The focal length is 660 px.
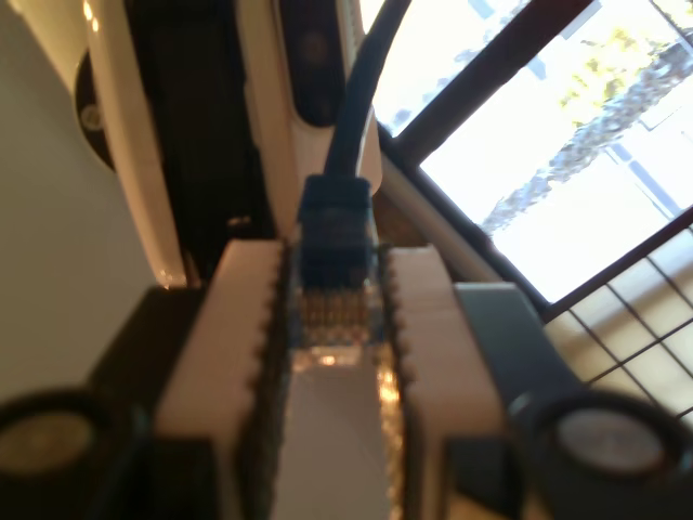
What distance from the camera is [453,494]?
0.070 meters

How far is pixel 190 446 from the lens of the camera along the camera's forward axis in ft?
0.243

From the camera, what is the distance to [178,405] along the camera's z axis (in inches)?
3.14

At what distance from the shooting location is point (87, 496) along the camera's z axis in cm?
6.4

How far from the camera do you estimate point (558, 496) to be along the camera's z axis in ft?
0.208

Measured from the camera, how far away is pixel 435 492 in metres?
0.073

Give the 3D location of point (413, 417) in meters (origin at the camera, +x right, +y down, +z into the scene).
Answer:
(0.008, 0.018, 0.079)

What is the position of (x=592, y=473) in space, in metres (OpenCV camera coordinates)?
(0.024, 0.020, 0.065)

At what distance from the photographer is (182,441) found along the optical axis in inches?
2.93

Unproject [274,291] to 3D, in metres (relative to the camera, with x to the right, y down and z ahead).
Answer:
(-0.011, 0.005, 0.107)

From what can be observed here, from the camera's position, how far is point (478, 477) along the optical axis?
0.234ft

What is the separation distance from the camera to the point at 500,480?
0.235 feet
